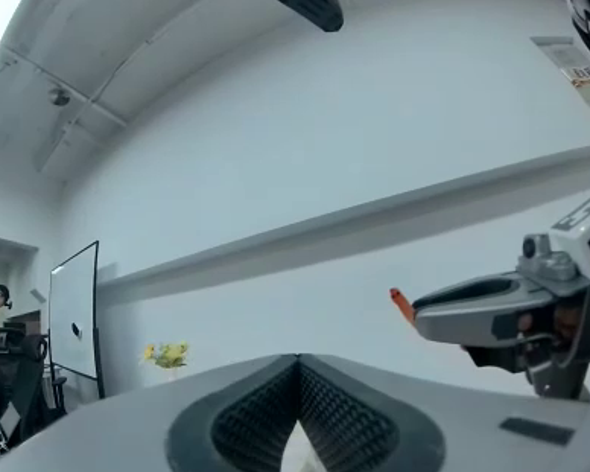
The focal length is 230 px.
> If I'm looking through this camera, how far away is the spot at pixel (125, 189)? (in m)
roughly 1.525 m
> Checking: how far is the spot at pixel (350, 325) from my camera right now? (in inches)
roughly 35.9 in
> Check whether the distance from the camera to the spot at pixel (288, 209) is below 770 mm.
no
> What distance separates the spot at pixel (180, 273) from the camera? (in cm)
roughly 130.8 cm
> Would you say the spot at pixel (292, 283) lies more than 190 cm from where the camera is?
no
